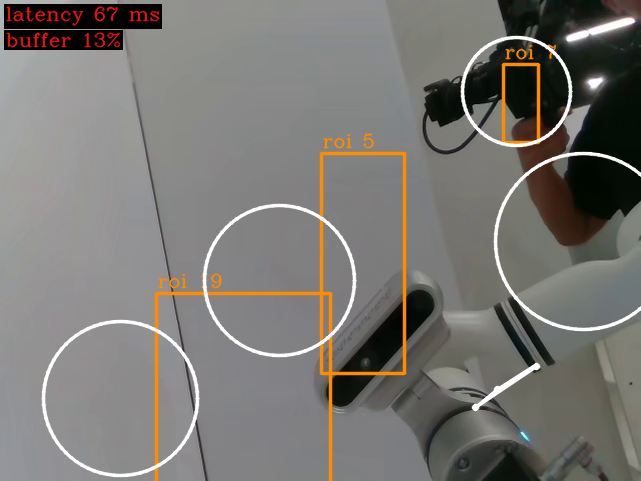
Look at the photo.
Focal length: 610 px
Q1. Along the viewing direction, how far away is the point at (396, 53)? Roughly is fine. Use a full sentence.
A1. The image puts the point at (396, 53) at a depth of 83 centimetres.

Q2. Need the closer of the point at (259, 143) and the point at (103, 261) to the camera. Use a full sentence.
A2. Of the point at (259, 143) and the point at (103, 261), the one in front from the camera's view is the point at (103, 261).

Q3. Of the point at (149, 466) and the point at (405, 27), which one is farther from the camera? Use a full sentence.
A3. In terms of distance to the camera, between the point at (405, 27) and the point at (149, 466) the larger belongs to the point at (405, 27).

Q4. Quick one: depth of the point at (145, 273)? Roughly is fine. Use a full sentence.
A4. The distance from the camera to the point at (145, 273) is 77 centimetres.

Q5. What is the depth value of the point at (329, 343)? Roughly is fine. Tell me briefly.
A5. The scene depth at the point at (329, 343) is 78 centimetres.

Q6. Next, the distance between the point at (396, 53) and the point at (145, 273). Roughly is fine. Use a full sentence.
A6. The distance from the point at (396, 53) to the point at (145, 273) is 44 centimetres.

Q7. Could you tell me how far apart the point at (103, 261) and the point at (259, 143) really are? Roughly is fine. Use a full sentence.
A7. As the crow flies, the point at (103, 261) to the point at (259, 143) is 26 centimetres.

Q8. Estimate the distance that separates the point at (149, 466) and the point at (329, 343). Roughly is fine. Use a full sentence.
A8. The distance from the point at (149, 466) to the point at (329, 343) is 25 centimetres.

